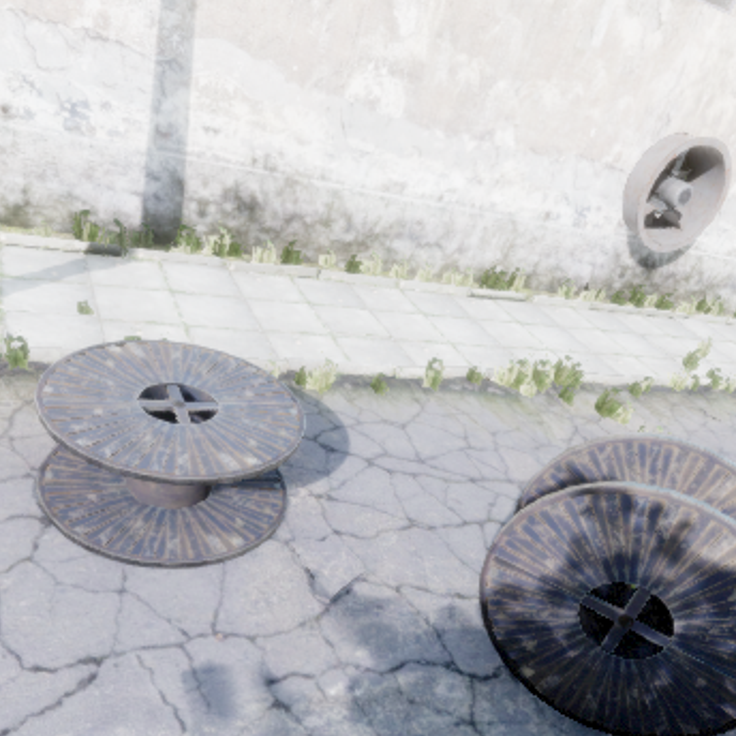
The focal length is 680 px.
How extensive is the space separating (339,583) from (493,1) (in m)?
9.51

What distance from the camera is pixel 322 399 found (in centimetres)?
821

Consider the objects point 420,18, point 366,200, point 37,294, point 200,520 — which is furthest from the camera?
point 366,200

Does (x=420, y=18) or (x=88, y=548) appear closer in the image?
(x=88, y=548)

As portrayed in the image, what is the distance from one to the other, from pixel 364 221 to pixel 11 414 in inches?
283

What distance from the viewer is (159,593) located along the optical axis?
16.4 feet

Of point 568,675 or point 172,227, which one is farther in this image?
point 172,227

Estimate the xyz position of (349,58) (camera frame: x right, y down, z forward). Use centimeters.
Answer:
(-22, -440, 1091)

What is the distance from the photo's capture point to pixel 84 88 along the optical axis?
9.87m

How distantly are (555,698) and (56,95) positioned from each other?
944 cm

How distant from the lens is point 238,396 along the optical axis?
6.08 metres

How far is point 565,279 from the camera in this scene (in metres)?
14.6

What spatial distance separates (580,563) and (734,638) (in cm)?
107

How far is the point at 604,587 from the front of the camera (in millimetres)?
5116

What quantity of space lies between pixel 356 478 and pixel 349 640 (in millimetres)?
2151

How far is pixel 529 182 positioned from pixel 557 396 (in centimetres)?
495

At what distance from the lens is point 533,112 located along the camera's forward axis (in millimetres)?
12444

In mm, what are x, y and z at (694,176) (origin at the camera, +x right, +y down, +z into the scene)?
(6862, -3888, 14767)

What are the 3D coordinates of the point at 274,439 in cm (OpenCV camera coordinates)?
(-75, 62, 561)

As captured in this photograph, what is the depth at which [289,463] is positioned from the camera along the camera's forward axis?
690 cm

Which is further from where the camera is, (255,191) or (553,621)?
(255,191)

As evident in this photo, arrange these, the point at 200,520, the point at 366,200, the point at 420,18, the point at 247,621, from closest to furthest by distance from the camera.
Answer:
the point at 247,621, the point at 200,520, the point at 420,18, the point at 366,200

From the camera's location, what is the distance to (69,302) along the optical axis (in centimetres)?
874
